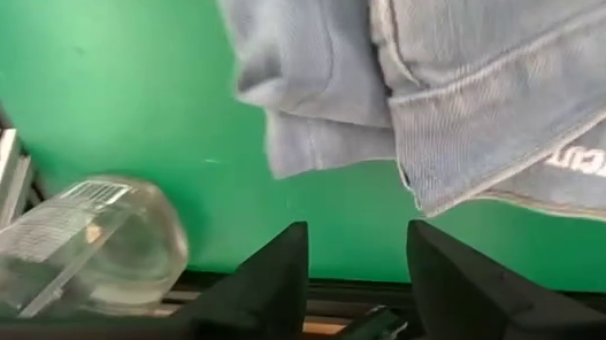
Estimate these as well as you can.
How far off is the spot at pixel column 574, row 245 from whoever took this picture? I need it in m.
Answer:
0.175 metres
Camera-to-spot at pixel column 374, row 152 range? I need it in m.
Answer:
0.137 metres
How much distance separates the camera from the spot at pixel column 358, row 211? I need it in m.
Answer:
0.198 metres
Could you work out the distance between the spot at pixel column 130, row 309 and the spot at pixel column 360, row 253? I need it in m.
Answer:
0.131 metres
